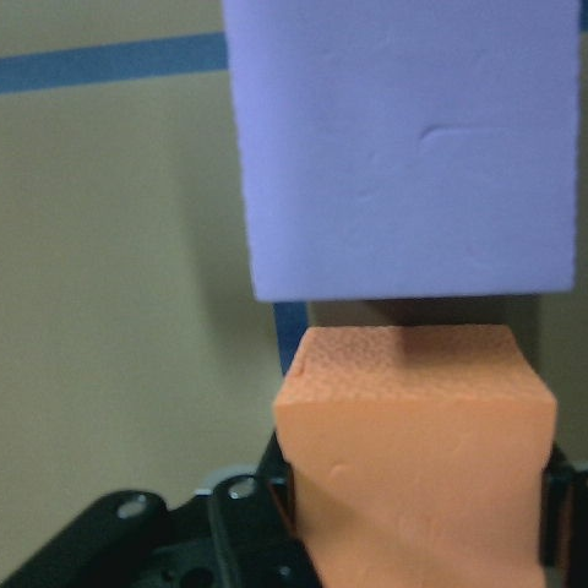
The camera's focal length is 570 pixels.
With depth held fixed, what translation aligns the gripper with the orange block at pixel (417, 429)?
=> right by 0.0 cm, then up by 1.7 cm
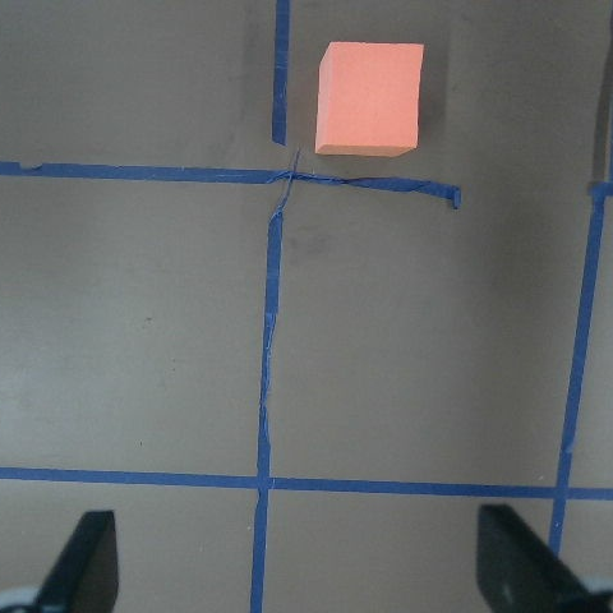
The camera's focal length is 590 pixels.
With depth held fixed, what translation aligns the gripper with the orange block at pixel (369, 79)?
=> right by 6.1 cm, then up by 17.7 cm
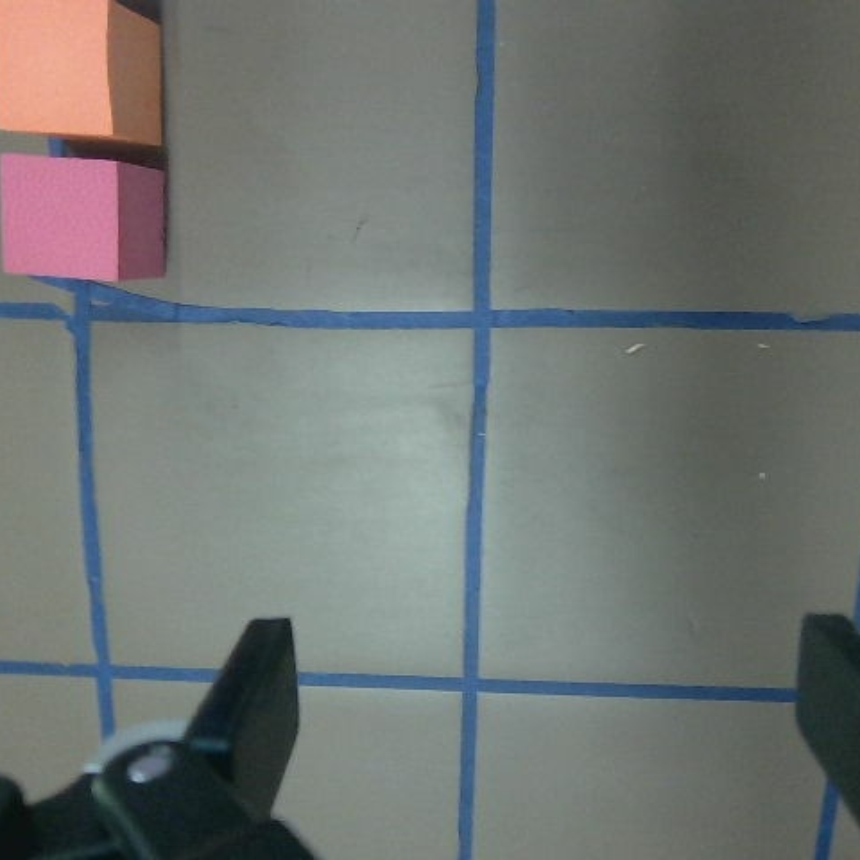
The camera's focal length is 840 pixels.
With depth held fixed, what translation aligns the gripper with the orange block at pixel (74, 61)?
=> left by 21.5 cm, then up by 16.0 cm
